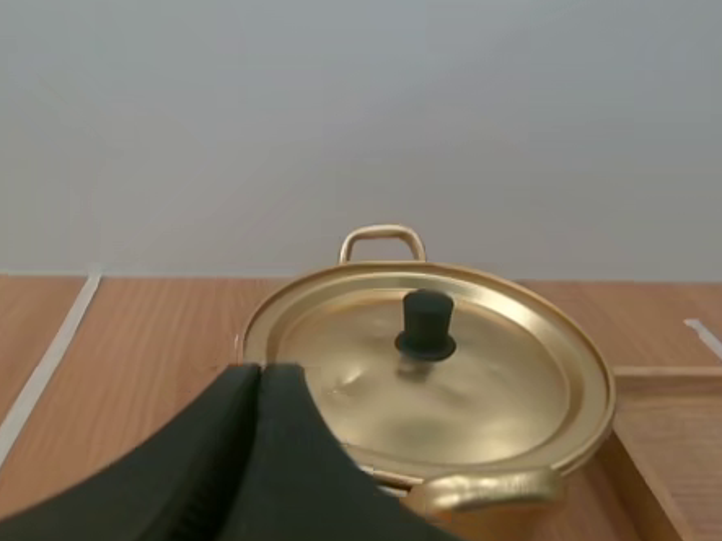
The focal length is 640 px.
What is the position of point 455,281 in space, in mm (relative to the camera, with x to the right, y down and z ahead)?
(52, 5, 357)

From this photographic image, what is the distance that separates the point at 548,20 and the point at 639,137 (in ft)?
0.38

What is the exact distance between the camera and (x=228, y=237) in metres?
0.48

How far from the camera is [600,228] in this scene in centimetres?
50.2

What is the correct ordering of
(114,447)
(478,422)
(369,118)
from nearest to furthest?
(478,422)
(114,447)
(369,118)

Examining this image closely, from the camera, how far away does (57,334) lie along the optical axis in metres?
0.41

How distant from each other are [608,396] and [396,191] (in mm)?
241

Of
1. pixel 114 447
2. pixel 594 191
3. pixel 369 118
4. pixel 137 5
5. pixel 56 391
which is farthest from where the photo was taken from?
pixel 594 191

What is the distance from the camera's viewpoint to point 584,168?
1.566 ft

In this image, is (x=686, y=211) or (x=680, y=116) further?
(x=686, y=211)

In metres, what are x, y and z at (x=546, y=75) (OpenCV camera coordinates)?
(0.130, -0.136, 0.441)

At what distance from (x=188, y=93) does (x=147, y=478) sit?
39.1cm

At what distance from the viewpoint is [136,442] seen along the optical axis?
33.2 cm

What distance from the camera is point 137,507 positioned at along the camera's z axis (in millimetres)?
67

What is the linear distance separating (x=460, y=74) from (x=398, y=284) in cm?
17.0

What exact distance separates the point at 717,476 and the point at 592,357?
97 mm

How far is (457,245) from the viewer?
499mm

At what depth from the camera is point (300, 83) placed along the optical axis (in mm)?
429

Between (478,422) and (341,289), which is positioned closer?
(478,422)

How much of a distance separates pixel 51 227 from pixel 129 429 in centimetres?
20.2

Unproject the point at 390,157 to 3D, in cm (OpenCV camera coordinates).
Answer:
(2.1, -8.3, 46.0)

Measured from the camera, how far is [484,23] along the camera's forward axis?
1.379 feet

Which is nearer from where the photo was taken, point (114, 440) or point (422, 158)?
point (114, 440)
